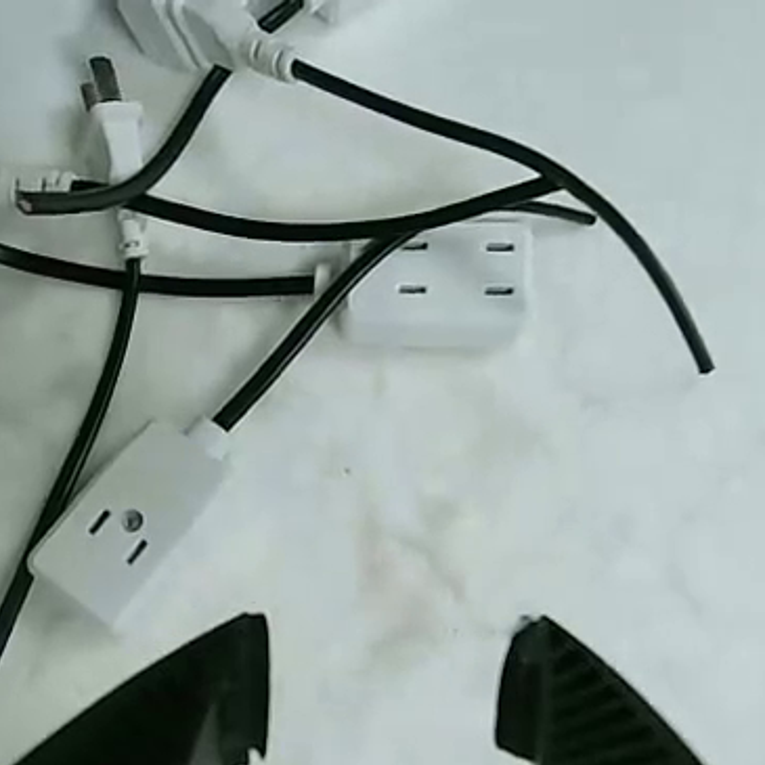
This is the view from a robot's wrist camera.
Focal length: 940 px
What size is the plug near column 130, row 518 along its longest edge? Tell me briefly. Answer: Estimated 0.05 m.
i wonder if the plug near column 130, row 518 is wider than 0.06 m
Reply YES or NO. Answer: NO.
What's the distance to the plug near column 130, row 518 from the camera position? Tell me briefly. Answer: It's 0.23 m away.
